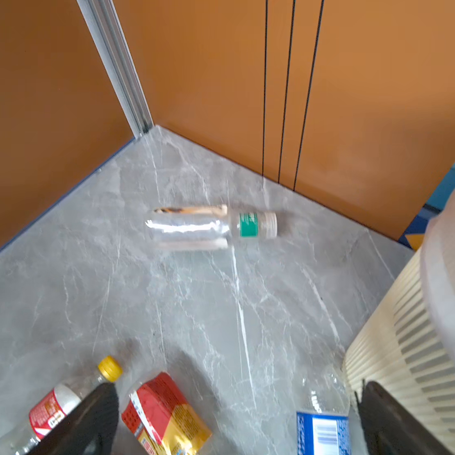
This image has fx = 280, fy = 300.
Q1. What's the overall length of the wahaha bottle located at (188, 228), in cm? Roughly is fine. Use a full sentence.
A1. Measured end to end, the wahaha bottle located at (188, 228) is approximately 22 centimetres.

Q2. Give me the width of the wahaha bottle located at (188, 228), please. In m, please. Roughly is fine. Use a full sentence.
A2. The width across the wahaha bottle located at (188, 228) works out to 0.07 metres.

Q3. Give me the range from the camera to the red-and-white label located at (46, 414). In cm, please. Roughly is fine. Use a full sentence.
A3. The depth of the red-and-white label located at (46, 414) is 31 centimetres.

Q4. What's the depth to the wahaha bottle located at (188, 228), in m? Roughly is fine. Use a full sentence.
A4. Relative to the camera, the wahaha bottle located at (188, 228) sits at a depth of 0.46 metres.

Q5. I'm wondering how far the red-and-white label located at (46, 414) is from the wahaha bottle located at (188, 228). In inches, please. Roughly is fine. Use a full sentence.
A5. The actual distance between the wahaha bottle located at (188, 228) and the red-and-white label located at (46, 414) is close to 11 inches.

